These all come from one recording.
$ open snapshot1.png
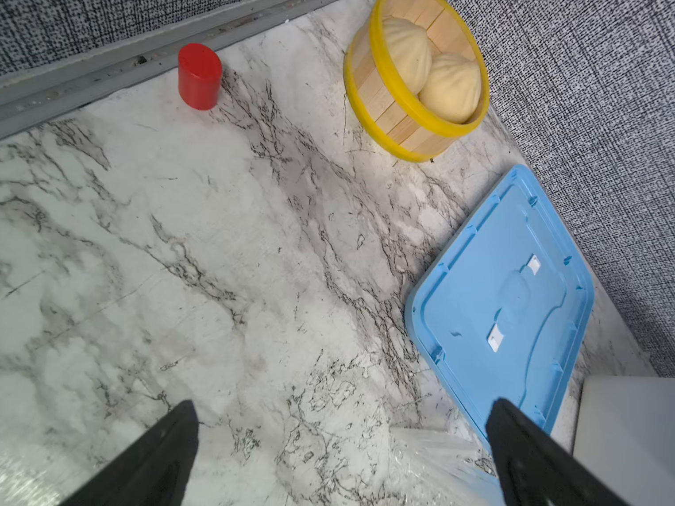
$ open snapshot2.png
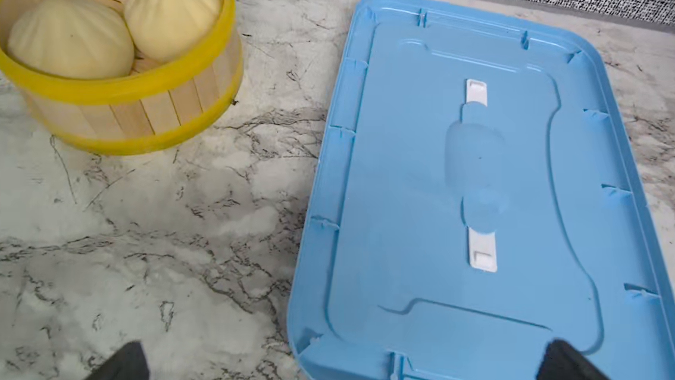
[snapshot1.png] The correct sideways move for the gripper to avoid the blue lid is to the left.
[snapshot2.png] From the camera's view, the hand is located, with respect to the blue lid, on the left.
